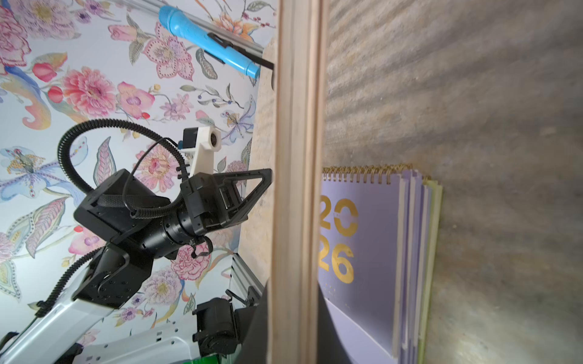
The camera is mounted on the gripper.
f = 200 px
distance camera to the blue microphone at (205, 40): 433 millimeters
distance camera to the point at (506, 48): 173 millimeters
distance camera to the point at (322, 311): 73 millimeters
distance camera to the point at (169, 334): 388 millimeters
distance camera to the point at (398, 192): 174 millimeters
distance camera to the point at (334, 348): 60 millimeters
